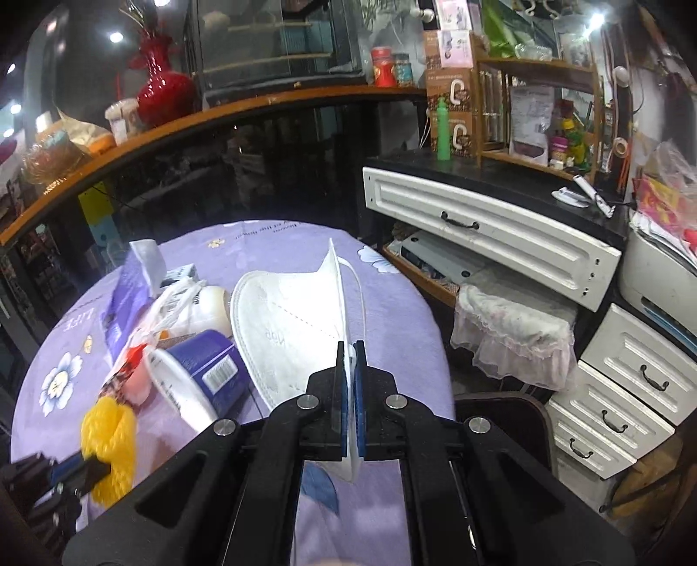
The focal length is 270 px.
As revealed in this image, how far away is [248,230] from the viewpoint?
502 mm

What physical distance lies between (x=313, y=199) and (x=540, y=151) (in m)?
1.313

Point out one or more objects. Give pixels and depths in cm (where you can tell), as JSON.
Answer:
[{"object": "lace-covered bin", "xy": [514, 331]}, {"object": "white face mask", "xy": [283, 322], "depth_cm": 14.0}]

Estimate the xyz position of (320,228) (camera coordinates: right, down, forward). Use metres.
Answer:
(-0.050, -0.092, 0.459)

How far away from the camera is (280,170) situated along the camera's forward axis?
1.575 meters

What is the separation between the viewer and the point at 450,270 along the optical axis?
2.613 feet

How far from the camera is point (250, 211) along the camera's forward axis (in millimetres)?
1800

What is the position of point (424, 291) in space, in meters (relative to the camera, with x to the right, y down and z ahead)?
(0.250, 0.036, 0.869)

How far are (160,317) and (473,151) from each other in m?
0.902

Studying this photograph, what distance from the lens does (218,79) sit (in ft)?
1.806

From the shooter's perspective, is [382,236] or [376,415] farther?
[382,236]

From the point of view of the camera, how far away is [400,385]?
0.671 ft

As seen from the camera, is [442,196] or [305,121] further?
[305,121]

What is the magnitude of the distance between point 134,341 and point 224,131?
2.569 metres

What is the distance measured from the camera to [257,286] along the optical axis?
146 millimetres

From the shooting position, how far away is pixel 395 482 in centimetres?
14.1

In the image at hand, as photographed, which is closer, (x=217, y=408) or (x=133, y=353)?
(x=217, y=408)

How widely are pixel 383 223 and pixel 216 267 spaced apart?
74.4cm
